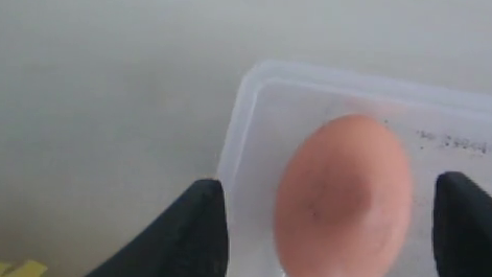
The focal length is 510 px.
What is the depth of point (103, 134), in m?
0.227
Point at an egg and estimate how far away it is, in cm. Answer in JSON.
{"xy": [345, 206], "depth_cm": 14.8}
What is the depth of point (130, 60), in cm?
23.3
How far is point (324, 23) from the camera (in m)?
0.215
